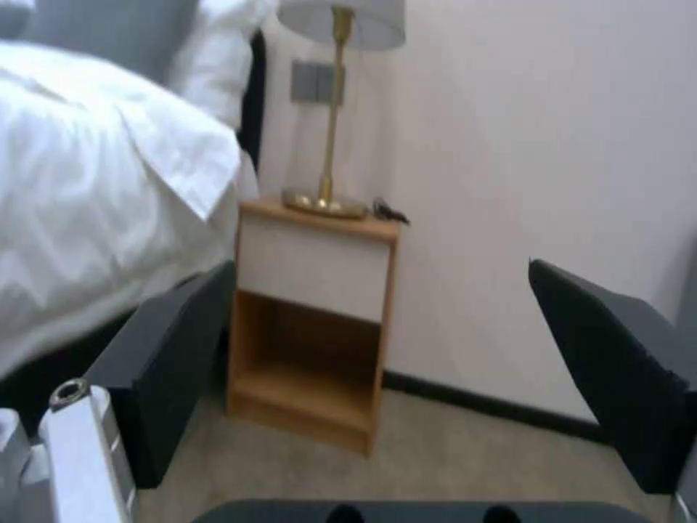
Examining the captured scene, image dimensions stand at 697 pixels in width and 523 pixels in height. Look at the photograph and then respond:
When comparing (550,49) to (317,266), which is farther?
(550,49)

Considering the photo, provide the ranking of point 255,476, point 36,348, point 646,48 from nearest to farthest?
point 36,348 < point 255,476 < point 646,48

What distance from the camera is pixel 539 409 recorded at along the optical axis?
3.667 ft

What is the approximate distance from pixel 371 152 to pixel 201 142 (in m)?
0.60

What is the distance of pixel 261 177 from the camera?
117.9 centimetres

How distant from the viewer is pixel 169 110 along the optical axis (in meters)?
0.62

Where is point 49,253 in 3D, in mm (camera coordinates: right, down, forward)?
(-368, -11, 430)

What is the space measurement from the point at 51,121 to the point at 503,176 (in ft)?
3.39

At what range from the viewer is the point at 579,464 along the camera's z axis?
100.0 centimetres

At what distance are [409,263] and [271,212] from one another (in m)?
0.48

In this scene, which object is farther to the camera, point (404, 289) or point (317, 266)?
point (404, 289)

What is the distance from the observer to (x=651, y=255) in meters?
1.00

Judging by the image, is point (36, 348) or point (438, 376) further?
point (438, 376)

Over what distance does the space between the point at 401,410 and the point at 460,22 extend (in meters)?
0.88

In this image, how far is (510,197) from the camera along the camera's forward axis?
1.05 meters

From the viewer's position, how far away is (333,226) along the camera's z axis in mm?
818

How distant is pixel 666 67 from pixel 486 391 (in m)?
0.84

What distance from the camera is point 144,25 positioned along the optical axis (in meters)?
0.80

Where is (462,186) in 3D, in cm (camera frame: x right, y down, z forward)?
(34.2, -18.0, 107.1)

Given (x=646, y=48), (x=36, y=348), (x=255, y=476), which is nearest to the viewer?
(x=36, y=348)

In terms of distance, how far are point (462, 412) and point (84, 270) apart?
103.2 cm

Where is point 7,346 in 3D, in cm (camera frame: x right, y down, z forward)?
(-39.7, 7.0, 40.7)

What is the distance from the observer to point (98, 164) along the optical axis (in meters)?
0.51
